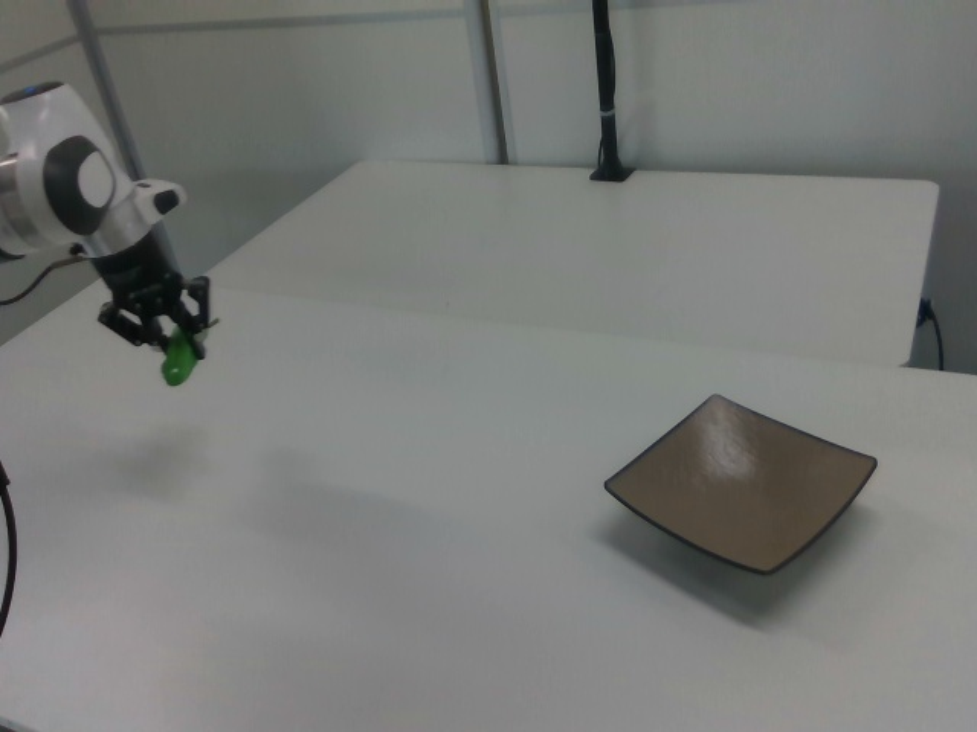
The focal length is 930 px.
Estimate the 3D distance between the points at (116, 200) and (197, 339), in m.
0.209
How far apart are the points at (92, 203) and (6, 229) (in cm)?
8.0
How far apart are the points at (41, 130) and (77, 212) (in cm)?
9.1
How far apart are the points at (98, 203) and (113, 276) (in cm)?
14.2
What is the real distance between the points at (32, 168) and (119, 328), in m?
0.276
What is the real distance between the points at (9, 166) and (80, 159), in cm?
6.2
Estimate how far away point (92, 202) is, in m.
0.903
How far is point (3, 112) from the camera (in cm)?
91.3
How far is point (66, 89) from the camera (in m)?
0.935
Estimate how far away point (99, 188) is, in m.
0.919
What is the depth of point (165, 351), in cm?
113.6
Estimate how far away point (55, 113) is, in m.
0.915
